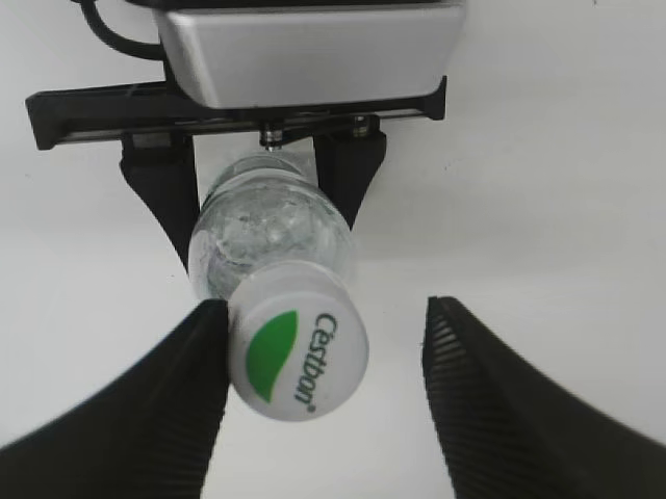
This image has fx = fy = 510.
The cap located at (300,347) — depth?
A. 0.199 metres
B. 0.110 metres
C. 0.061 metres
B
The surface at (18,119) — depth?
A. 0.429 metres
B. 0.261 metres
B
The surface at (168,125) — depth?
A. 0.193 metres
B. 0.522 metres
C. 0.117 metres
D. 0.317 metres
A
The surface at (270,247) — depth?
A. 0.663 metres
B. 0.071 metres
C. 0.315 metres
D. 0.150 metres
D
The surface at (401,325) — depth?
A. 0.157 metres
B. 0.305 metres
B
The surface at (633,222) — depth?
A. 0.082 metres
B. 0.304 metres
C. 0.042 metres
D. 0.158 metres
B
